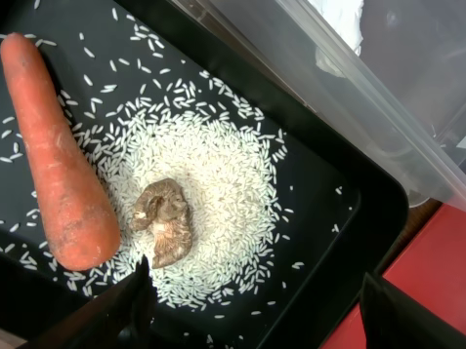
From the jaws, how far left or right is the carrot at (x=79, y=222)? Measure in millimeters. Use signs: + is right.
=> -90
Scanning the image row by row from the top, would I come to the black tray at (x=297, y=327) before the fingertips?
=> No
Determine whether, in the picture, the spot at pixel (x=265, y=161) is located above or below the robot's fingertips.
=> Above
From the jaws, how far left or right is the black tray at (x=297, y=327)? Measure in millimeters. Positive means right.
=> 29
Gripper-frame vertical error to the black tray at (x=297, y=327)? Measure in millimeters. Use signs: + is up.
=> -117
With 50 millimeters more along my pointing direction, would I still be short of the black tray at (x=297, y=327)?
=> Yes
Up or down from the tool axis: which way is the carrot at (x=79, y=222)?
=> down
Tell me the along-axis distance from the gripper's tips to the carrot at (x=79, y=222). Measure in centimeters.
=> 6.4
